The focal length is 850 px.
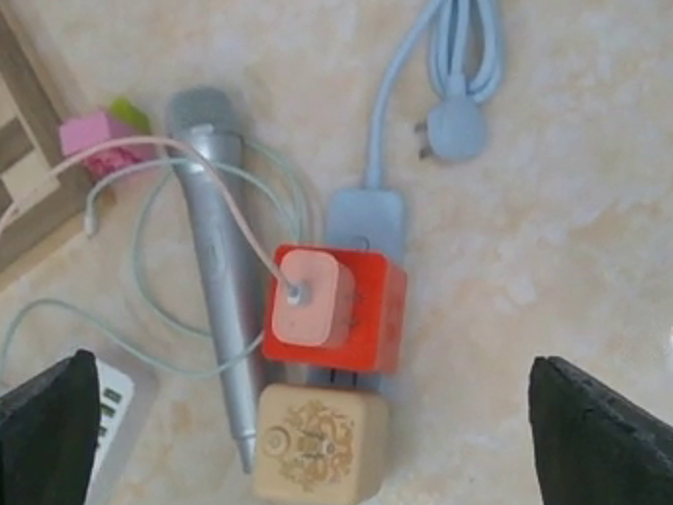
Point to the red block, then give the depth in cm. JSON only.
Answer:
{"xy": [376, 320], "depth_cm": 42.0}

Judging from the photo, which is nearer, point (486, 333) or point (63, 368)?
point (63, 368)

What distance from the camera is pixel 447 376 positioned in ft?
1.610

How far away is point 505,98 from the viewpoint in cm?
51.1

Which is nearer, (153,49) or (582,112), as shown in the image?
(582,112)

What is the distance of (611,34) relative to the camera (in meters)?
0.501

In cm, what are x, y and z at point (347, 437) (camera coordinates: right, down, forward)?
(0.5, 9.0, 41.2)

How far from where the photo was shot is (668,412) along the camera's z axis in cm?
45.7

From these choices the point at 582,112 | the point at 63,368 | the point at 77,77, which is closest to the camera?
the point at 63,368

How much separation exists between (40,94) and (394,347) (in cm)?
30.0

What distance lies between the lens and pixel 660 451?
100 millimetres

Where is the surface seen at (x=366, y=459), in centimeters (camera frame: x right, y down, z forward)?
(1.5, 10.2, 41.9)

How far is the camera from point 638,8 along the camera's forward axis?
0.500 metres

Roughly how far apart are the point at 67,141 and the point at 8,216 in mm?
82

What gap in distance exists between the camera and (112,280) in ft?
1.831

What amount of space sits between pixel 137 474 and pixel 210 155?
0.669ft

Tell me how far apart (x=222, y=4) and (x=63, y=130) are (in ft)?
0.467

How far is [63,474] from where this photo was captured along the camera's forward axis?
12.6 cm
